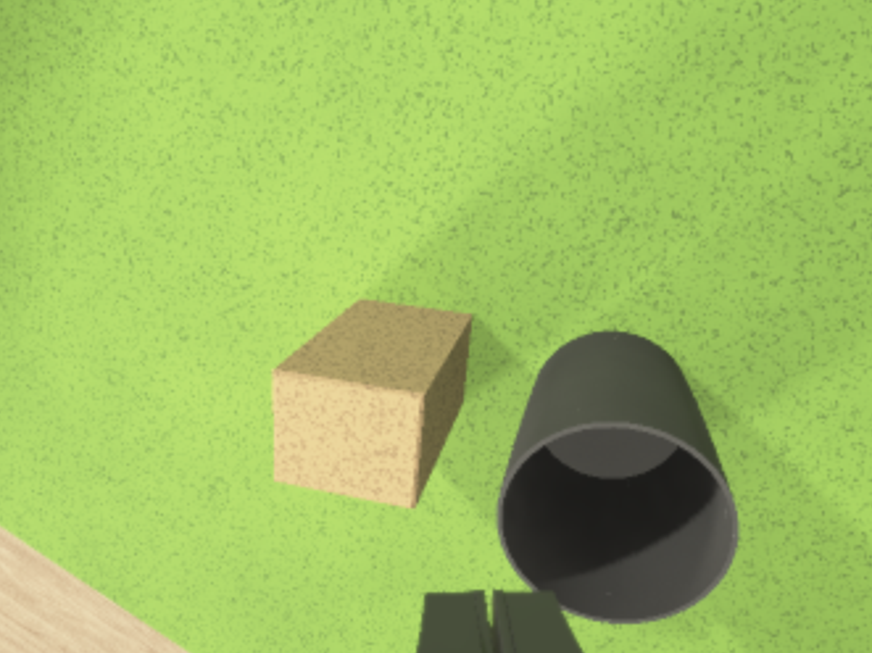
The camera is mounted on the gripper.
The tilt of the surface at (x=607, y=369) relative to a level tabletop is 88°.
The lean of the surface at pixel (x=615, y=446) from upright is 90°.
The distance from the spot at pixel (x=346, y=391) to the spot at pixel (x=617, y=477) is 95 mm.
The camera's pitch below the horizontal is 69°.
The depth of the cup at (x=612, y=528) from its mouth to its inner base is 61 mm.
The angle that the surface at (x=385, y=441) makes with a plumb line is 90°.
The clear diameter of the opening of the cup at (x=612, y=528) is 45 mm.
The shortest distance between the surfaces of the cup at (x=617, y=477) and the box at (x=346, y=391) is 18 mm.
